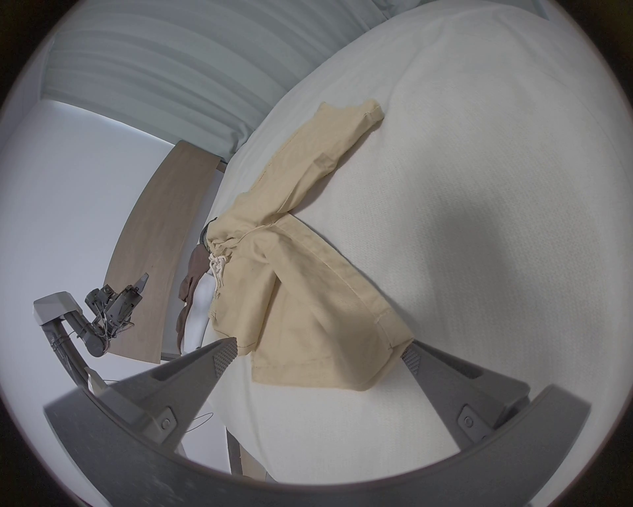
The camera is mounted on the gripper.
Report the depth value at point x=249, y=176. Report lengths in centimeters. 53.0 cm.
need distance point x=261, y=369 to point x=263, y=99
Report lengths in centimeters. 133.5 cm.
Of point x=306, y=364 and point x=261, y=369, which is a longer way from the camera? Point x=261, y=369.
